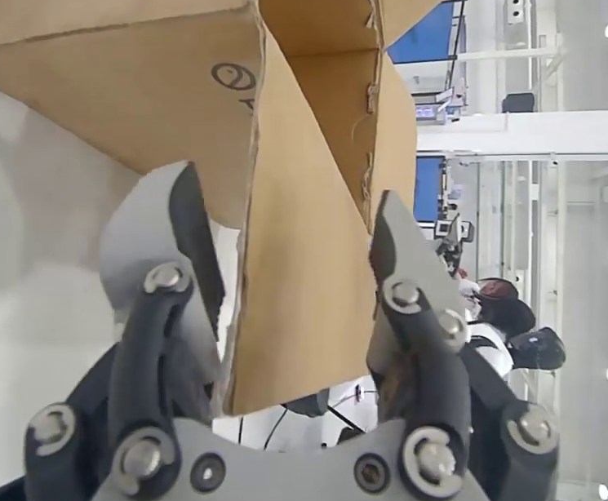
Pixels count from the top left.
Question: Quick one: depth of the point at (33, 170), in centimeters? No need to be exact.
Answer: around 21 centimeters

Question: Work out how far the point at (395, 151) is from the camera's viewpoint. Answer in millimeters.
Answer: around 452 millimeters

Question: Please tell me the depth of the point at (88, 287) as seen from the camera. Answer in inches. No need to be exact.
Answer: around 10 inches

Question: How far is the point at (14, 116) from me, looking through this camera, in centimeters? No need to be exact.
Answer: around 19 centimeters

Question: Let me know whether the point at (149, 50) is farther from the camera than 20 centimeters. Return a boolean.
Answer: false

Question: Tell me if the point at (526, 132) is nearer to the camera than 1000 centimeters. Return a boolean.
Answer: true

